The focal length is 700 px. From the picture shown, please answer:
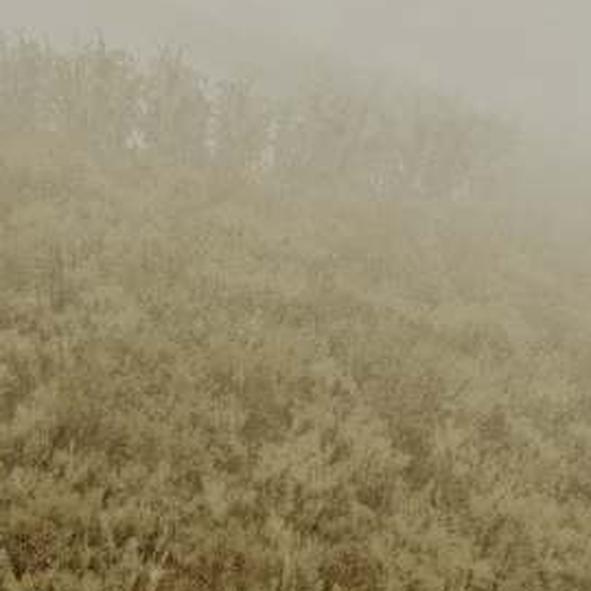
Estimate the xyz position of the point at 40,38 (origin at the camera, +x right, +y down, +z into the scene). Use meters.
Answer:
(-8.91, -9.10, 24.90)

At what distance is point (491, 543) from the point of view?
4524mm

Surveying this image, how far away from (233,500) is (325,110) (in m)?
9.89

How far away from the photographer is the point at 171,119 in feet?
37.8

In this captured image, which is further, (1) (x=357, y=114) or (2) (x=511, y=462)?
(1) (x=357, y=114)

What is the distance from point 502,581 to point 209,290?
3.81m

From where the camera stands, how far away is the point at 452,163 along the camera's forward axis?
1400 cm

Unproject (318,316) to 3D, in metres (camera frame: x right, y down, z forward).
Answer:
(0.25, 0.19, 6.94)

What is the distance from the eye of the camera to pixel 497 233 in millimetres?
11885

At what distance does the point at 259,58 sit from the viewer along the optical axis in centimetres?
2415

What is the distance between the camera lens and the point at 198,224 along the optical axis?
848 cm

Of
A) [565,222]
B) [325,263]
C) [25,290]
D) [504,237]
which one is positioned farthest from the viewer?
[565,222]

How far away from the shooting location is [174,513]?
13.2 feet

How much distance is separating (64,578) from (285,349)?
262 centimetres

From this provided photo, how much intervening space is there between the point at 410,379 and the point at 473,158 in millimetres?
12050

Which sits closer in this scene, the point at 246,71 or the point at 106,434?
the point at 106,434

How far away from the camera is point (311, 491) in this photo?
4.49m

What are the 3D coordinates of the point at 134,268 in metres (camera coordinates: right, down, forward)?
(-1.44, -0.26, 6.44)

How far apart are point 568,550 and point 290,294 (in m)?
3.22

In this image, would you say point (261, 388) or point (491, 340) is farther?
point (491, 340)

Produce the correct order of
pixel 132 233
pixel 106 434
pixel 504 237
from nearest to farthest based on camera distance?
pixel 106 434, pixel 132 233, pixel 504 237
